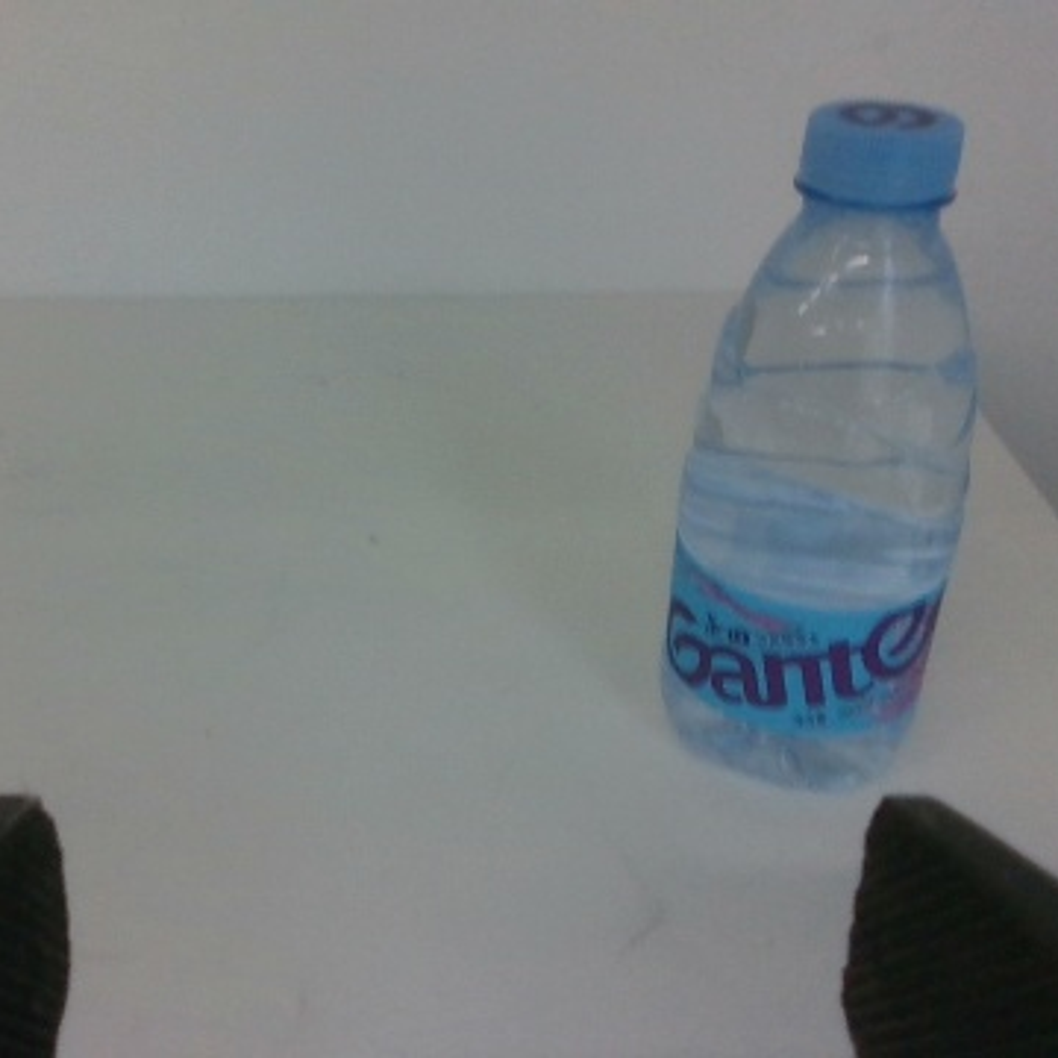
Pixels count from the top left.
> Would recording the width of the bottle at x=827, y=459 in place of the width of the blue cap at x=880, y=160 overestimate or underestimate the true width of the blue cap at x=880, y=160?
overestimate
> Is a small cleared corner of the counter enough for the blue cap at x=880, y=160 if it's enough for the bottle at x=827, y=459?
yes
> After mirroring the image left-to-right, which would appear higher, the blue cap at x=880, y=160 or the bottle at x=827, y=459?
the blue cap
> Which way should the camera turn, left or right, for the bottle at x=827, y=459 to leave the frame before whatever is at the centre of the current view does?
left
